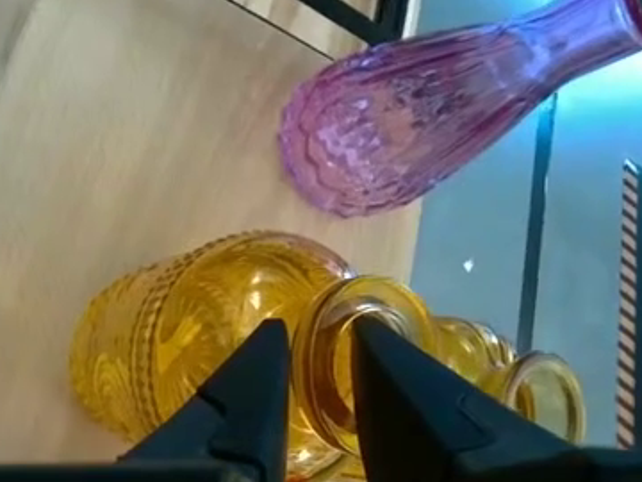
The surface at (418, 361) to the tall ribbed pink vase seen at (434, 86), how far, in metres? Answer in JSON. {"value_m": 0.141}
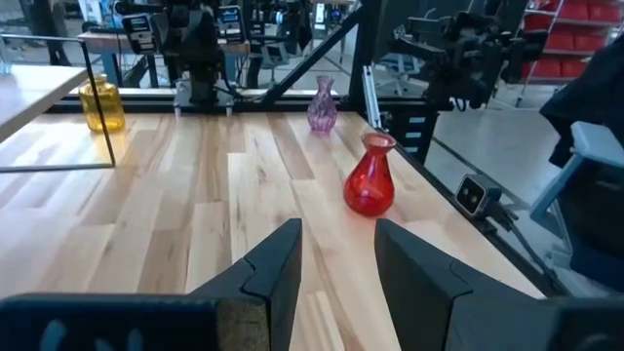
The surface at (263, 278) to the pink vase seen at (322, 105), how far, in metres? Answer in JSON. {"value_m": 0.588}
